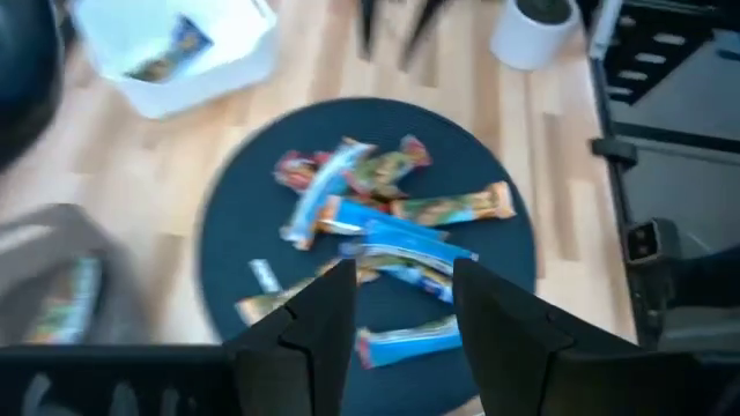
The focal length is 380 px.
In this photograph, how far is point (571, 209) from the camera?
0.465 meters

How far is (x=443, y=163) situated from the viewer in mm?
472

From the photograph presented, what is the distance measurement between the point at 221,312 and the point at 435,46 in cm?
46.4

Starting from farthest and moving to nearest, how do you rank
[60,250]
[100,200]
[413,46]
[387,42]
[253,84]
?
1. [387,42]
2. [253,84]
3. [100,200]
4. [60,250]
5. [413,46]

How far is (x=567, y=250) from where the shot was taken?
44.1 cm

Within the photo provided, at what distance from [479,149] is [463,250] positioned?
0.154m

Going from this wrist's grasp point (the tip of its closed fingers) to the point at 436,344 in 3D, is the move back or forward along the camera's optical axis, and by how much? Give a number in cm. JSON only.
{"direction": "forward", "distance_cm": 25.4}

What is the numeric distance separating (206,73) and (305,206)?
0.202 metres

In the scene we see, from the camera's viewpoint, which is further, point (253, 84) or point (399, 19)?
point (399, 19)

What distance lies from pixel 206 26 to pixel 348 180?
318 millimetres

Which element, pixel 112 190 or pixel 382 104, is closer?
pixel 112 190

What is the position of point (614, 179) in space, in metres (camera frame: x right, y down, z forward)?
(0.319, -0.042, 0.490)

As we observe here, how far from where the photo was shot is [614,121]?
0.531 meters

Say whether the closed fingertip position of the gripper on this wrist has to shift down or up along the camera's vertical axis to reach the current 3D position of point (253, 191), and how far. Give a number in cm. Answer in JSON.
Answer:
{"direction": "up", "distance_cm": 4.3}

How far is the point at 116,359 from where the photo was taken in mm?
34

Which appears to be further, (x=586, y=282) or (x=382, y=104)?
(x=382, y=104)

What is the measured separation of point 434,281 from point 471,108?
0.262 meters

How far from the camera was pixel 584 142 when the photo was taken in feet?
1.675

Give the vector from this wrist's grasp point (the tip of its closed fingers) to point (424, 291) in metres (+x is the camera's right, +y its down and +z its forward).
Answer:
(0.046, 0.067, 0.293)

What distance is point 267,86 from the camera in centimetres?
49.8

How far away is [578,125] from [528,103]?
0.075 metres

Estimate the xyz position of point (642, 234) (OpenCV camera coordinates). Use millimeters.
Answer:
(304, 25, 418)

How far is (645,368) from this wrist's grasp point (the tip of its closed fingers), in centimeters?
7.2

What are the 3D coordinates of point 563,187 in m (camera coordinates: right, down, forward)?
(0.245, -0.031, 0.477)

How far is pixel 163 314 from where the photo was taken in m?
0.370

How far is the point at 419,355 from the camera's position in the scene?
376mm

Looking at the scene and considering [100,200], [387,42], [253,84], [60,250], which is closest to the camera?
[60,250]
